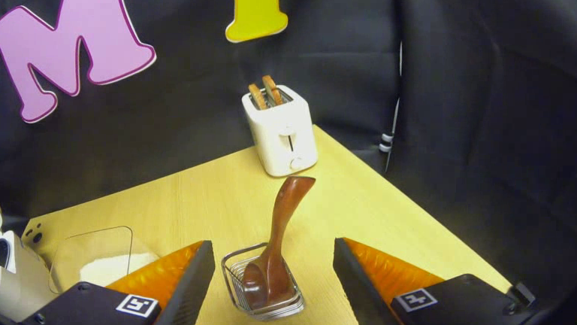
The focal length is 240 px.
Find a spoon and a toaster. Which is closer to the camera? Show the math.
Spoon: at (277, 248), depth ≈ 23.9 cm
Toaster: at (281, 132), depth ≈ 46.1 cm
Comparison: 23.9 < 46.1
Answer: spoon
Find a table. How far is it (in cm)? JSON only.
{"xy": [382, 211], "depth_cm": 37.3}
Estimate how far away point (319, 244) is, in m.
0.35
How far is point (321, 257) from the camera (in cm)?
32.6
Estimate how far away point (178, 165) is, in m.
0.63
